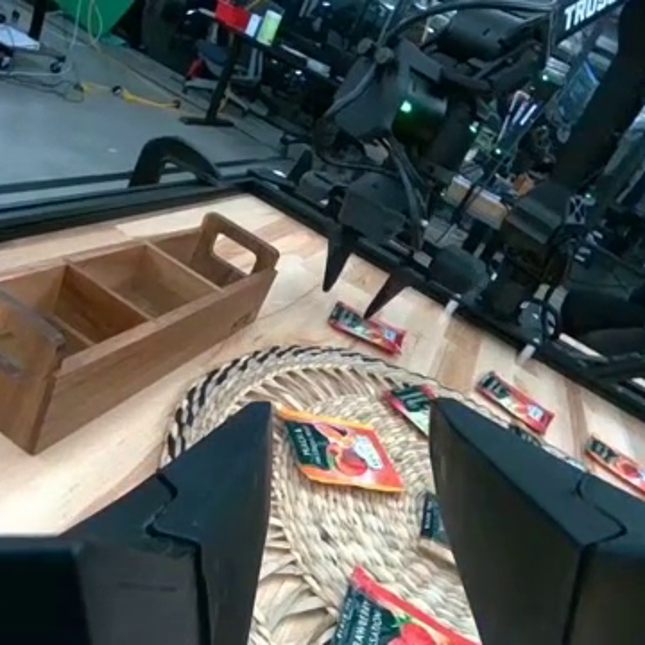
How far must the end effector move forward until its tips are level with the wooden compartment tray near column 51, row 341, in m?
0.141 meters.
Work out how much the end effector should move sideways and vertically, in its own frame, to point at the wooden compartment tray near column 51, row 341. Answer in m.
0.121 meters to the left, 0.036 meters down.
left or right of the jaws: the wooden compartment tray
Left.
